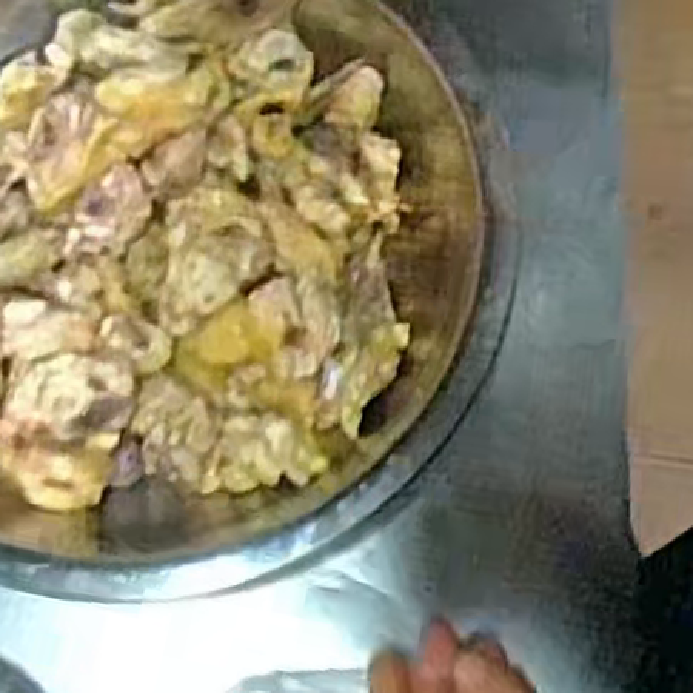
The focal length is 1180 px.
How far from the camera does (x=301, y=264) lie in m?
0.577

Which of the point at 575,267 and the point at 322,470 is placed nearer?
the point at 322,470

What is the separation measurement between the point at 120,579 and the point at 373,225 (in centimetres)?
21.5

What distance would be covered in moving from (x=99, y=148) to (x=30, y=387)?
0.387ft

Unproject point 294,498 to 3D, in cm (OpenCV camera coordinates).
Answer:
(-2.3, 6.9, 53.6)

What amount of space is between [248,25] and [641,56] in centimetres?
118.0

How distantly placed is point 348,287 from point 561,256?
0.113m

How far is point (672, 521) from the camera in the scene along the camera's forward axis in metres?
1.445

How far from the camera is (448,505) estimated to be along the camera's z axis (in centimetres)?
57.6

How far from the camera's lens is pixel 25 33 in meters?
0.632

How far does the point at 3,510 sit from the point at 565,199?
0.320 m

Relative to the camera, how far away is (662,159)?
163.6 cm

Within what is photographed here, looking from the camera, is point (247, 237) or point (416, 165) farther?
point (416, 165)

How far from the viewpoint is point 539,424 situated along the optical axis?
1.933 feet

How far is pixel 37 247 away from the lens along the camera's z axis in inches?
22.12

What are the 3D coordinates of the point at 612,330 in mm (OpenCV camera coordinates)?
(134, -8, 599)

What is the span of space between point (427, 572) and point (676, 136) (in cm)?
121.9

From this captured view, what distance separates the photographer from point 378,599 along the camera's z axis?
56.2 cm

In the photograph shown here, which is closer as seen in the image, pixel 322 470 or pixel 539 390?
pixel 322 470

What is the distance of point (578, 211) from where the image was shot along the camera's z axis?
613 mm

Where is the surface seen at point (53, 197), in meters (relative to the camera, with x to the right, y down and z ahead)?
(-0.142, -0.072, 0.569)
